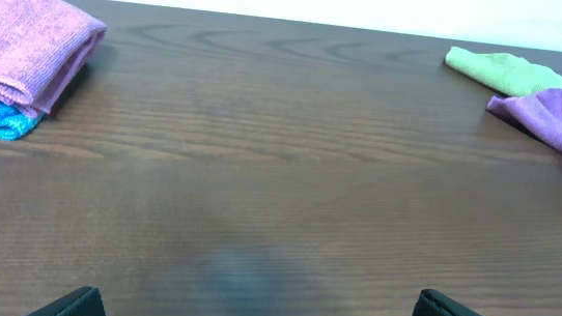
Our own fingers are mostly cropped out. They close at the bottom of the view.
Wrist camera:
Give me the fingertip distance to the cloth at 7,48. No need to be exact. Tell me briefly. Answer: About 32 cm straight-line.
